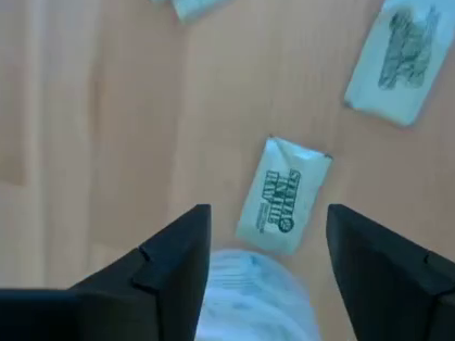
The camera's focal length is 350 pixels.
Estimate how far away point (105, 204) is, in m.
0.207
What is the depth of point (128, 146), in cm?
19.6
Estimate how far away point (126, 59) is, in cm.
18.5
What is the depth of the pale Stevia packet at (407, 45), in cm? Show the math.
Physical size ≈ 3.5 cm
Edges: (372, 29), (442, 62)
Apparent size = √((442 - 372)² + (62 - 29)²) = 77 px
Depth = focal length · physical size / apparent size = 350 · 3.5 / 77 = 15.9 cm
